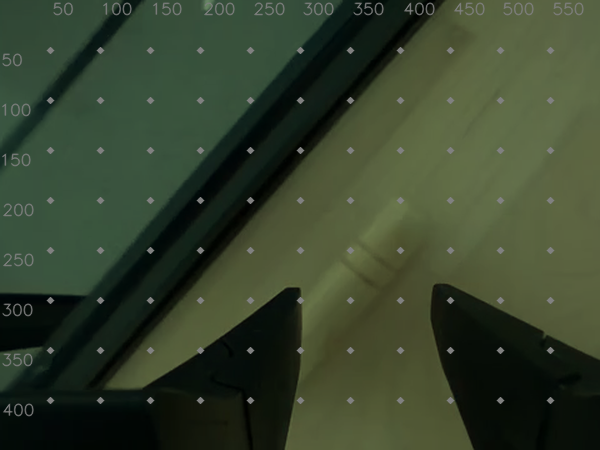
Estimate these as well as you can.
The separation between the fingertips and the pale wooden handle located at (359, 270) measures 2.5 cm.
